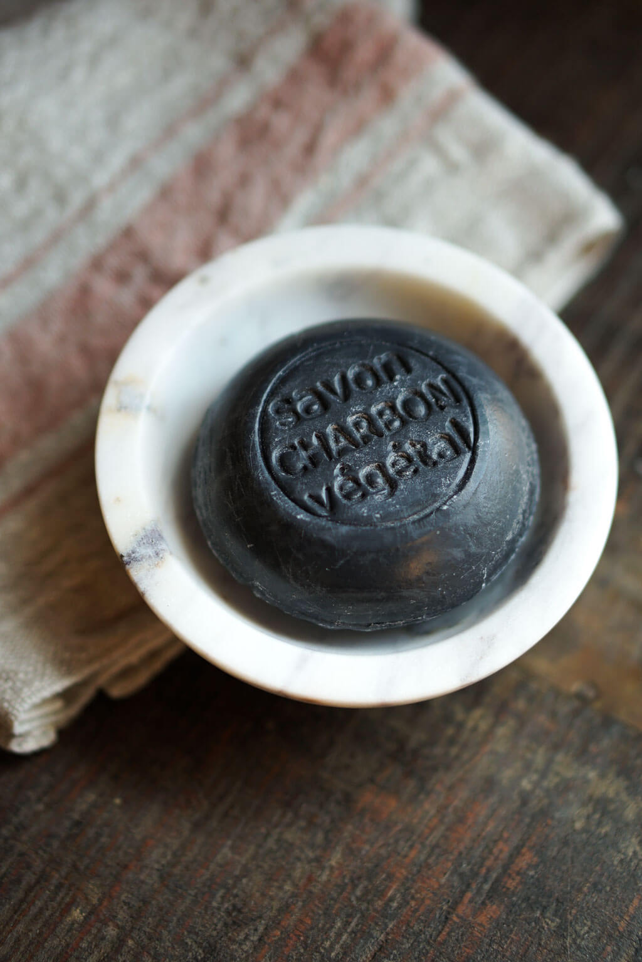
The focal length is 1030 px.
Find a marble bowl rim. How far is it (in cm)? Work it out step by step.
Pixel: (384, 664)
Edges: (99, 495), (615, 464)
Size in the image = sqrt((615 - 99)^2 + (495 - 464)^2) = 517 px
Physical size ≈ 11.3 cm
Distance from the camera = focal length * physical size / size in the image = 1030 * 11.3 / 517 = 22.5 cm
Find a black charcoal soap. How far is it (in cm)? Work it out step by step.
Pixel: (365, 476)
Edges: (192, 479), (538, 473)
Size in the image = sqrt((538 - 192)^2 + (479 - 473)^2) = 346 px
Physical size ≈ 7.3 cm
Distance from the camera = focal length * physical size / size in the image = 1030 * 7.3 / 346 = 21.7 cm
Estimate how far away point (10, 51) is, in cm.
30.3
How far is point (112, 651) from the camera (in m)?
0.24
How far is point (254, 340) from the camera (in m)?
0.26
